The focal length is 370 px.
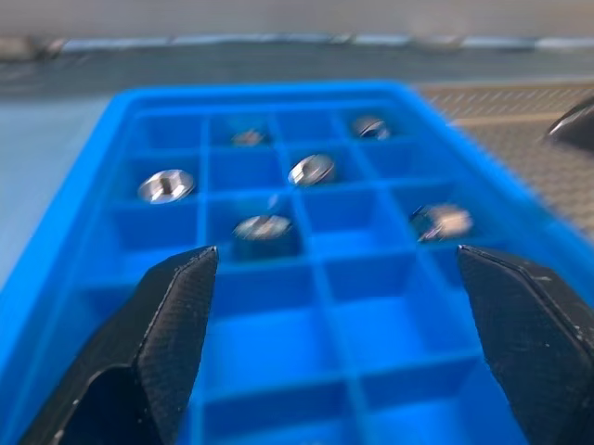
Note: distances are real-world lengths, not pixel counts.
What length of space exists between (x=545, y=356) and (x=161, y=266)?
8.1cm

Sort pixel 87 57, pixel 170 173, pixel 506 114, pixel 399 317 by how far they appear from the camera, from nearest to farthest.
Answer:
pixel 399 317 < pixel 170 173 < pixel 506 114 < pixel 87 57

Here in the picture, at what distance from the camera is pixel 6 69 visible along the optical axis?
19.00 inches

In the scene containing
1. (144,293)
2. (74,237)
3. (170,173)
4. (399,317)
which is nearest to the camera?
(144,293)

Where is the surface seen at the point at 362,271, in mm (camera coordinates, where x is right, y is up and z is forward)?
(31, -22, 173)

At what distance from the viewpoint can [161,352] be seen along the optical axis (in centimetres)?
6.6

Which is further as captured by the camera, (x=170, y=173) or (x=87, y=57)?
(x=87, y=57)

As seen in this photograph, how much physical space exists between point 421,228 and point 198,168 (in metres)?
0.145

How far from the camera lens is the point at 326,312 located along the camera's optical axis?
0.146 metres

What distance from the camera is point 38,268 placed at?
13.0 centimetres

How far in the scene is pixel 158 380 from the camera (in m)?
0.064

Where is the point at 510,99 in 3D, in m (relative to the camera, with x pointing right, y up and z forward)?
(0.228, 0.136, 0.383)

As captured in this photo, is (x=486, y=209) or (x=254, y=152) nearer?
(x=486, y=209)

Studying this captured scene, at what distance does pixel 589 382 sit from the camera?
58 millimetres

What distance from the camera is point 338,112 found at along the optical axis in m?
0.289

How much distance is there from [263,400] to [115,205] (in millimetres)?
129

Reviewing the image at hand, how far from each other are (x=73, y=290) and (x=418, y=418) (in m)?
0.141

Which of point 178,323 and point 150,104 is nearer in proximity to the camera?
point 178,323

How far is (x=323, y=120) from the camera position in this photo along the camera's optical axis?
0.944ft

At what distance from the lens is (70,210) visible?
157mm

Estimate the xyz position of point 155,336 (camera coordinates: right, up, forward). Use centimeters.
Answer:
(-2.5, -1.9, 6.3)

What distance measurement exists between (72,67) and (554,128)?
58.6 centimetres

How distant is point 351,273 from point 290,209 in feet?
0.181
